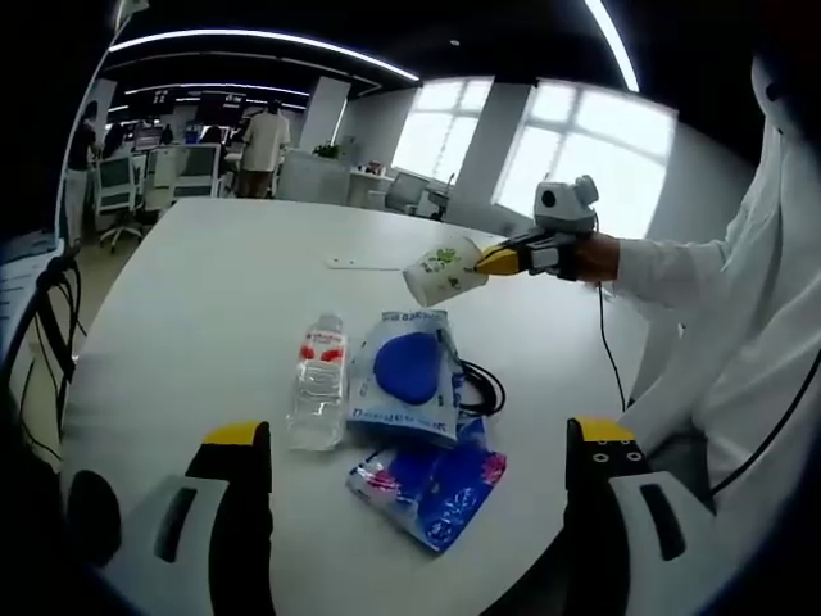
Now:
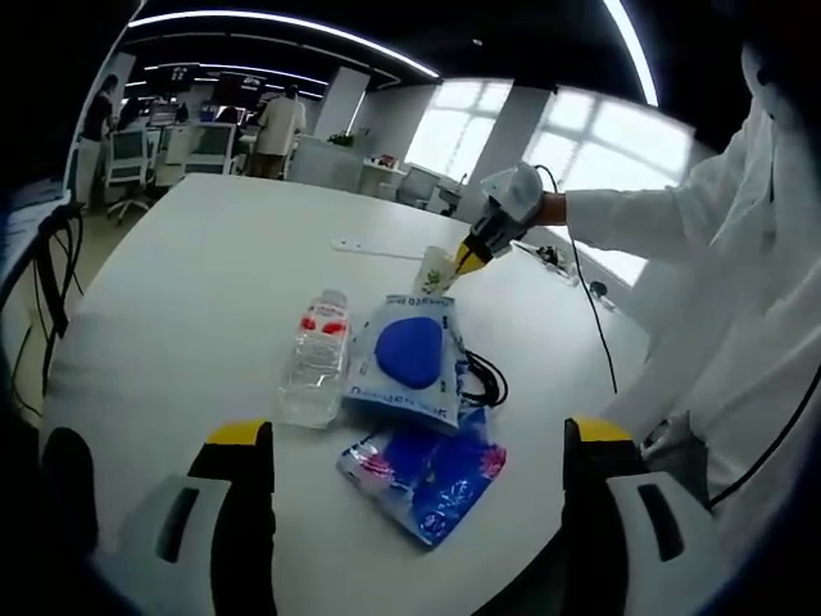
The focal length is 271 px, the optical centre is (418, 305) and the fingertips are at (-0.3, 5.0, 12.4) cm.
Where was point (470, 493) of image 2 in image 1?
[473, 500]
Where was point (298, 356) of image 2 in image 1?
[301, 384]
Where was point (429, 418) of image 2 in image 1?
[429, 433]
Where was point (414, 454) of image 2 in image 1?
[418, 468]
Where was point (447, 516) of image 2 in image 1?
[452, 523]
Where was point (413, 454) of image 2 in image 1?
[416, 469]
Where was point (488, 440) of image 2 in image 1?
[487, 448]
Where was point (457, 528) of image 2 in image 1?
[463, 533]
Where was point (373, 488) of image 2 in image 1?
[381, 502]
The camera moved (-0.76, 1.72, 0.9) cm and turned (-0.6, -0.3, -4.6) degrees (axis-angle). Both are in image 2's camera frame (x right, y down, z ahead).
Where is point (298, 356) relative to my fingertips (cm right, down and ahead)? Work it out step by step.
In image 1: (301, 384)
Lens distortion: too large to triangulate
Depth ≈ 20.3 cm
Right of the camera ≈ -9.8 cm
Down from the camera ≈ 4.2 cm
From the fingertips = (right, down, depth) - fingertips = (-9.8, 4.2, 20.3) - (-0.3, 5.0, 12.4) = (-9.5, -0.8, 7.9) cm
Is that point where the fingertips would close? no
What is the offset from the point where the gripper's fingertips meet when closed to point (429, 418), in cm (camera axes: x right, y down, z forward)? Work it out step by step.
In image 1: (429, 433)
Lens distortion: too large to triangulate
Depth ≈ 21.4 cm
Right of the camera ≈ 0.9 cm
Down from the camera ≈ 9.5 cm
From the fingertips = (right, down, depth) - fingertips = (0.9, 9.5, 21.4) - (-0.3, 5.0, 12.4) = (1.2, 4.5, 9.0) cm
Is that point where the fingertips would close? no
